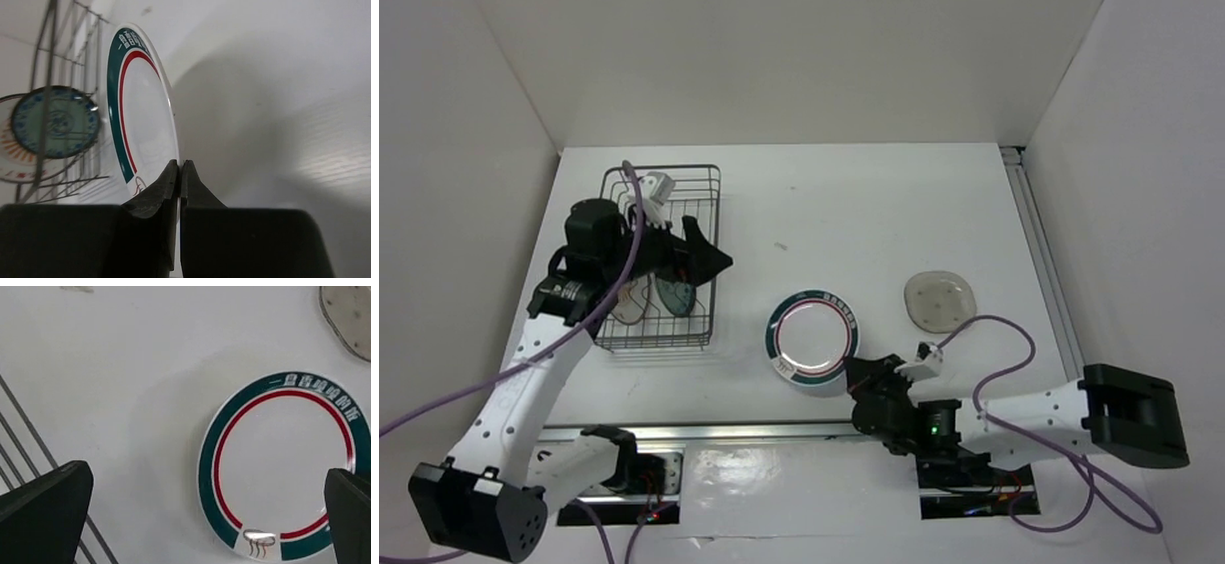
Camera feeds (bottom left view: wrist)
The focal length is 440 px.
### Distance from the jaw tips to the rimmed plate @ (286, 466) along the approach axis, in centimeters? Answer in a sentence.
The fingertips would draw even with the rimmed plate @ (286, 466) after a forward move of 18.0 cm.

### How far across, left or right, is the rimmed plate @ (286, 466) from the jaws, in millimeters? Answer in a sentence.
To line the gripper up with the rimmed plate @ (286, 466), it needs to move 72 mm right.

